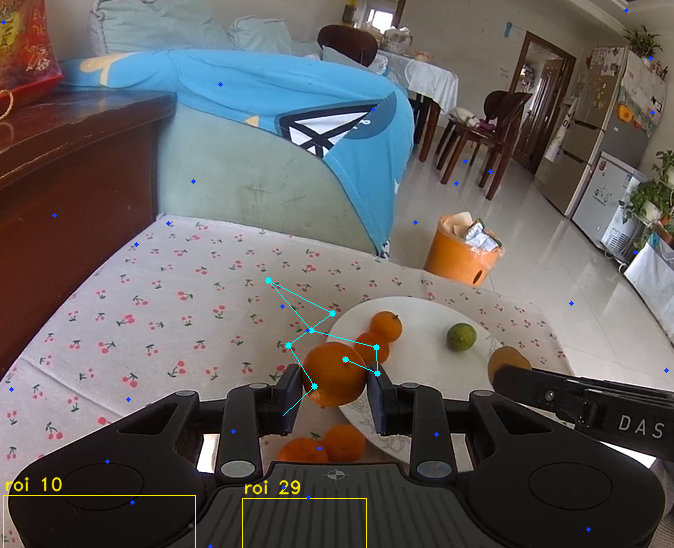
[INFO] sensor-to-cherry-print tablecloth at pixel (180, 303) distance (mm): 302
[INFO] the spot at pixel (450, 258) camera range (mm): 827
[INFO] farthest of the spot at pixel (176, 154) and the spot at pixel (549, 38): spot at pixel (549, 38)
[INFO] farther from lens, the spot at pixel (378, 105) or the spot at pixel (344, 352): spot at pixel (378, 105)
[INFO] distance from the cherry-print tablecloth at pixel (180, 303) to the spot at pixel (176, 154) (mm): 215
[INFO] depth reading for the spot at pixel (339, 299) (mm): 367
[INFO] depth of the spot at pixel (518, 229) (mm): 1814
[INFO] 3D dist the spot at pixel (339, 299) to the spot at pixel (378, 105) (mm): 221
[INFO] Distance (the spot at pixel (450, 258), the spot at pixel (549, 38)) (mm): 4808
